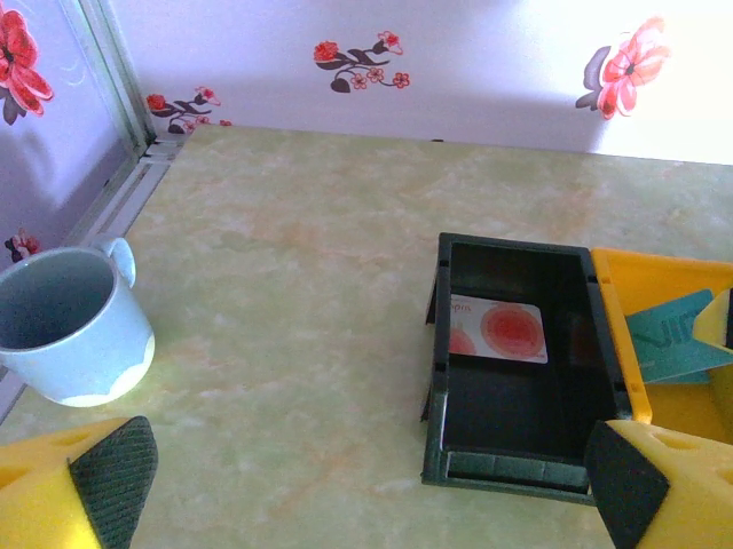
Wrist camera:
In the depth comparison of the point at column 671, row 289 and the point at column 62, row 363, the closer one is the point at column 62, row 363.
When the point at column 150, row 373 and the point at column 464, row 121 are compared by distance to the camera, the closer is the point at column 150, row 373.
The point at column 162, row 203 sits 50 centimeters from the camera.
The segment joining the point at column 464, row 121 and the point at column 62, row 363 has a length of 50 centimeters.
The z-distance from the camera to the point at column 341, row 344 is 39 centimeters.
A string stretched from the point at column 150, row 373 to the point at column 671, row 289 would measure 43 centimeters.
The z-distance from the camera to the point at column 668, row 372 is 33 centimeters.
